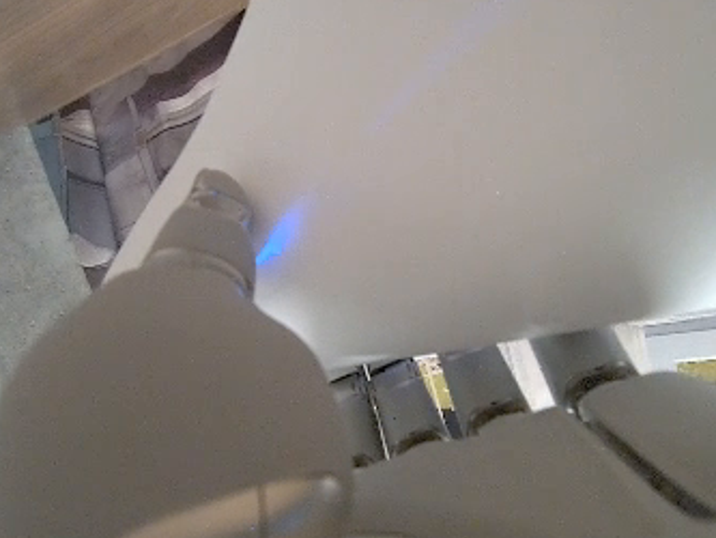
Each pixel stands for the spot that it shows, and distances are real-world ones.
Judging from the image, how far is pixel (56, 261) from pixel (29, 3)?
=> 48.2 cm
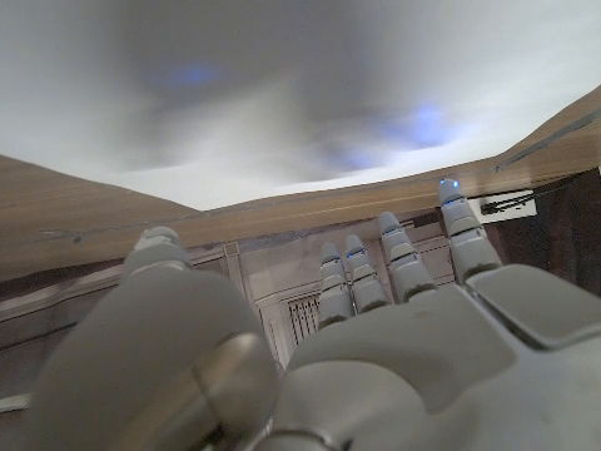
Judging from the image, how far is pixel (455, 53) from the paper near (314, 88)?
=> 5.3 cm
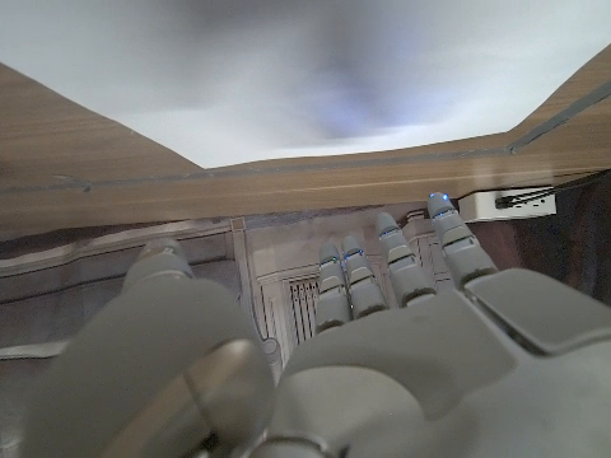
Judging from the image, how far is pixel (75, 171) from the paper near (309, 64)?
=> 26.2 cm
